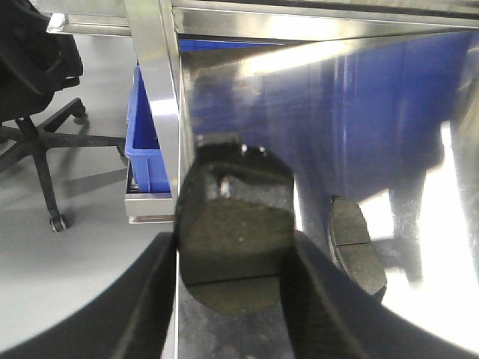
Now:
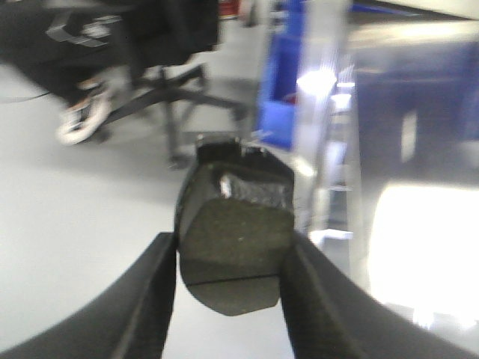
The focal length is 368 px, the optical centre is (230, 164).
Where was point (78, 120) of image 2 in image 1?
out of view
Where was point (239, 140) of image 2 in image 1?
moved
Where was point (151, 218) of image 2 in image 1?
[39, 295]
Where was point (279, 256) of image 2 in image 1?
on the gripper
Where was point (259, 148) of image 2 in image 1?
moved
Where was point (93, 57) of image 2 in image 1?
out of view
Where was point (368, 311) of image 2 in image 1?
on the gripper
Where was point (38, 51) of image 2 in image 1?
out of view
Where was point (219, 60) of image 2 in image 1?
[96, 92]
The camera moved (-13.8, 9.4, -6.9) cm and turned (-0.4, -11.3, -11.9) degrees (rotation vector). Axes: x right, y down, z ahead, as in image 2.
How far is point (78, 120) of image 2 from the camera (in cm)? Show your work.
In image 1: out of view, so can't triangulate
Depth ~ 155.8 cm
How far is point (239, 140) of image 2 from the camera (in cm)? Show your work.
In image 1: it moved, so can't triangulate
Depth ~ 11.4 cm
